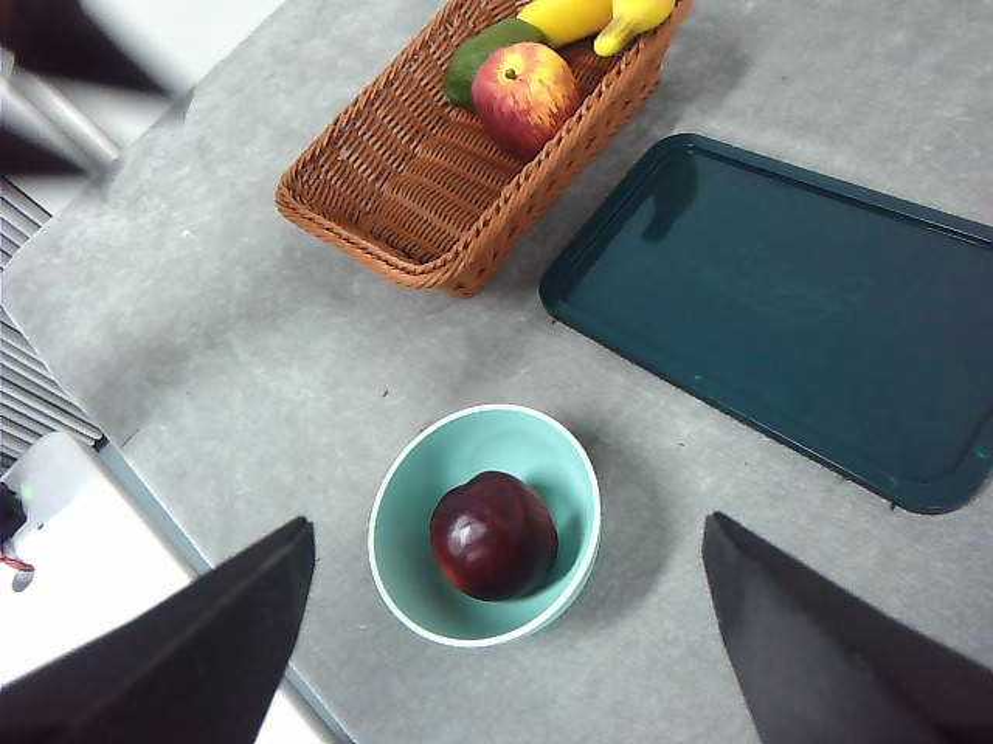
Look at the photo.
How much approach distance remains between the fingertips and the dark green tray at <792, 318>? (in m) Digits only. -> 0.273
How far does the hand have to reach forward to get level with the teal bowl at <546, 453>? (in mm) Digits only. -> 222
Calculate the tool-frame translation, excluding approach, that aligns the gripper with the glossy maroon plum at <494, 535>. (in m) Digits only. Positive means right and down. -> [-0.007, 0.110]
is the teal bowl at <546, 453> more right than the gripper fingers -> yep
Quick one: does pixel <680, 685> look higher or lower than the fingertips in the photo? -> lower
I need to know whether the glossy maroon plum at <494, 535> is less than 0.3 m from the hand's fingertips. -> yep
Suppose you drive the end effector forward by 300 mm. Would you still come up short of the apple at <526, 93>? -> yep
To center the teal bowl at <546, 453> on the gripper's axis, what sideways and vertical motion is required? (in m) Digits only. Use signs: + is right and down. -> [0.020, 0.102]
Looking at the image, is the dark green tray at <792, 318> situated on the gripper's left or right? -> right
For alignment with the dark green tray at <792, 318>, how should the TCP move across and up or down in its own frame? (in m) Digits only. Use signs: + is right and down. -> [0.159, 0.044]
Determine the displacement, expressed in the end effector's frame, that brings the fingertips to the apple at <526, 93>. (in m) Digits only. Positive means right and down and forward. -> [0.012, -0.075, 0.388]
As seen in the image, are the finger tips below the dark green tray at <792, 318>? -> yep
